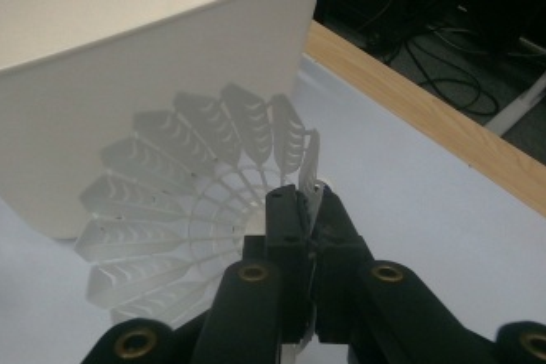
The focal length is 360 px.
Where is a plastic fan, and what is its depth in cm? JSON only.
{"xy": [208, 152], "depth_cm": 16.8}
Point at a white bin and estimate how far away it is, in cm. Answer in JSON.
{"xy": [42, 70], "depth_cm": 14.3}
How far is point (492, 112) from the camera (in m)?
1.43
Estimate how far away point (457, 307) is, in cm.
25.9
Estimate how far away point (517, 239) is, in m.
0.30
